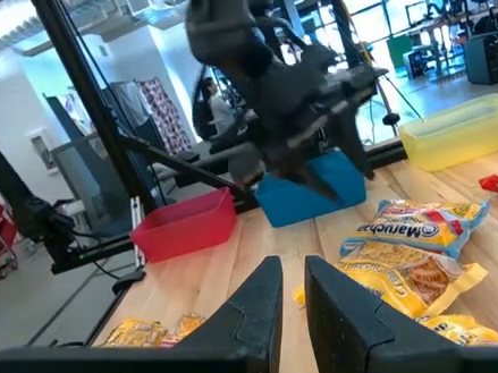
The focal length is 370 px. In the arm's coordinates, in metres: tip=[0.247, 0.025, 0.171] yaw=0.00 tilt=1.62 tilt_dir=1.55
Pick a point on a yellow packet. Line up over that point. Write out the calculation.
Yellow packet: at (416, 278)
Spot straight below the gripper: below the image
Error right in the image ≈ 0.082 m
Error up in the image ≈ 0.188 m
Image right, in the arm's axes = (cos(yaw), sin(yaw)) = (cos(0.00), sin(0.00)) = (1.000, 0.000)
Image up, in the arm's axes = (-sin(yaw), cos(yaw)) = (0.000, 1.000)
Move = error right × image right + error up × image up = 0.082 × (1.000, 0.000) + 0.188 × (0.000, 1.000) = (0.082, 0.188) m
Target = tip + move = (0.247, 0.025) + (0.082, 0.188) = (0.329, 0.213) m
Length of the move = √(0.082² + 0.188²) = 0.205 m
Already lined up (within 0.02 m)? 0.205 ≥ 0.02, so no
